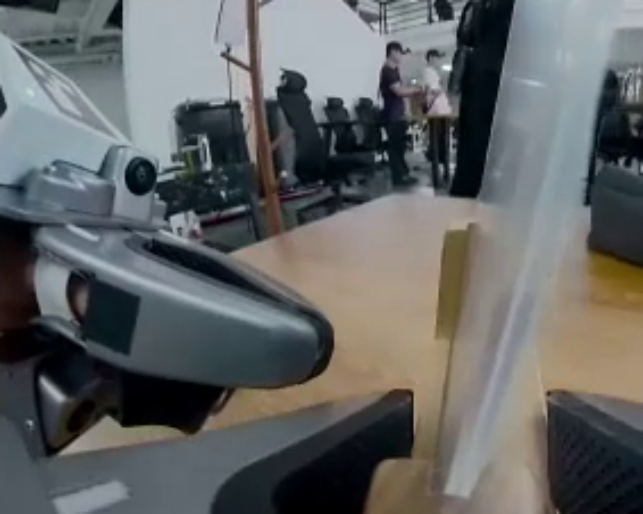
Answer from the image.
When you look at this picture and think about how far things are from the camera, which would you say is nearer, the spot at pixel (341, 199) or the spot at pixel (376, 342)?
the spot at pixel (376, 342)
What's the length of the vector from the spot at pixel (341, 199) to the spot at pixel (376, 342)?
2.37 metres
In three-dimensional space, how far apart are the spot at pixel (207, 289) and the spot at pixel (639, 144)?
2.52 metres
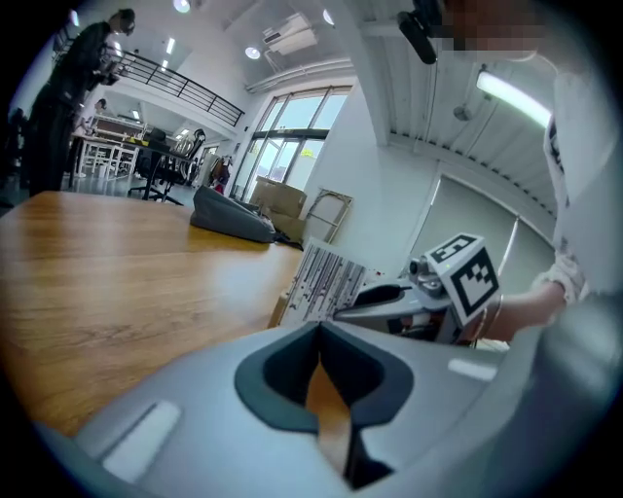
When you look at this picture and think about how far things are from the camera, which would you say is nearer, the spot at pixel (411, 254) or the spot at pixel (447, 301)?
the spot at pixel (447, 301)
What's the length of the vector from the spot at pixel (261, 314) to the spot at pixel (447, 301)?
0.24 metres
In three-dimensional space, how far apart are the spot at pixel (223, 175) and the spot at pixel (309, 207)?
3.58 metres
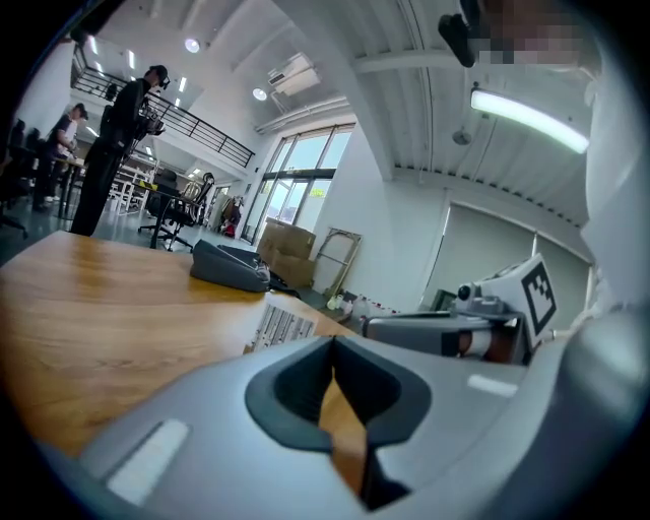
When you look at this picture and think about how far things are from the camera, which would you say is nearer, the spot at pixel (337, 188) or the card stand located at (280, 327)?
the card stand located at (280, 327)
What's the length of the vector from the card stand located at (280, 327) to the spot at pixel (232, 221)?
5.57 metres
In three-dimensional space, how far apart are the spot at pixel (375, 234) and the spot at pixel (337, 188)?
1.28 metres
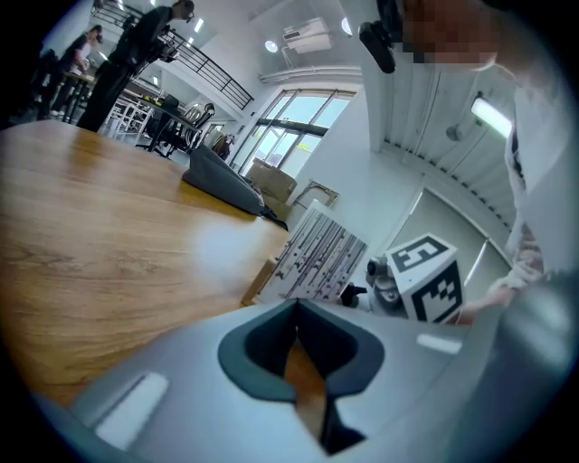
When you look at this picture and think about how far things are from the camera, which would you say is nearer, the spot at pixel (372, 127) or the card located at (317, 253)?
the card located at (317, 253)
What's the length of the vector from the card located at (317, 253) to the dark bag located at (222, 181)?
0.42 metres
In three-dimensional space, how far apart are the spot at pixel (223, 158) and the spot at pixel (299, 269)?
5.56 metres
